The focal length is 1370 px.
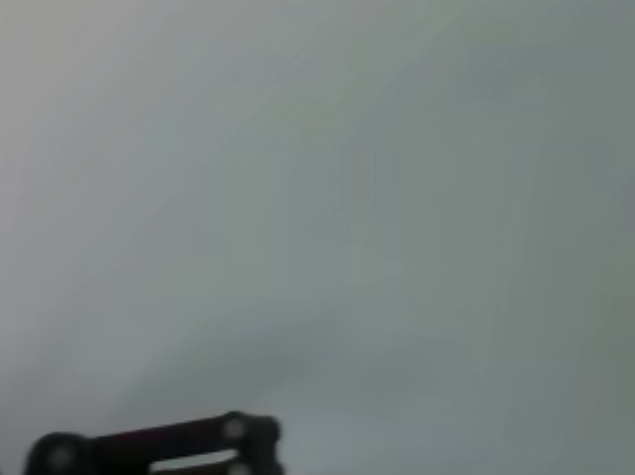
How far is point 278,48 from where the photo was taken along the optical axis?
20.07 inches

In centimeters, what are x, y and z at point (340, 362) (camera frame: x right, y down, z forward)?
(0.7, 3.9, 43.3)

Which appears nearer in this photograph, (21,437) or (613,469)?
(613,469)

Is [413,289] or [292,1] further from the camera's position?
[292,1]

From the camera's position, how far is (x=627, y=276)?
407 millimetres

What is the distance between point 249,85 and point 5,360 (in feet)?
0.419

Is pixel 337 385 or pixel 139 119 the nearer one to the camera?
pixel 337 385

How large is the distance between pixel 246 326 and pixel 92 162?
4.04 inches

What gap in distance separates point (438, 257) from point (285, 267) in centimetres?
5.4

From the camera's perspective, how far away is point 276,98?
1.634 feet

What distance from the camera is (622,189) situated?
0.422 meters

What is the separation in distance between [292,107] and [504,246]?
0.104 meters

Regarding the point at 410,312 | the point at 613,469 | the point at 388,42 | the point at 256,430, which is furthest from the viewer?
the point at 388,42

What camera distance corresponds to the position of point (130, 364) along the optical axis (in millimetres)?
464

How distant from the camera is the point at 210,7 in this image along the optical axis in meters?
0.534

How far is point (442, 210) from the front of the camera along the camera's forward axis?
1.461 ft

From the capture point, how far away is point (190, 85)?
51.8 centimetres

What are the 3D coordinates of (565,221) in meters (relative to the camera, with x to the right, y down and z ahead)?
(0.077, -0.005, 0.425)

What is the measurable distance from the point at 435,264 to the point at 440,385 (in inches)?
1.67

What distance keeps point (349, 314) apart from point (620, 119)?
0.107 metres

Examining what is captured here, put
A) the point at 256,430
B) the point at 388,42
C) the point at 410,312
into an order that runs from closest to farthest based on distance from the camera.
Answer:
the point at 256,430 → the point at 410,312 → the point at 388,42

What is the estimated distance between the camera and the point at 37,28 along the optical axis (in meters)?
0.565

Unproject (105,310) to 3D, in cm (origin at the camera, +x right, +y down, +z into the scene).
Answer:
(-7.1, 2.5, 48.0)
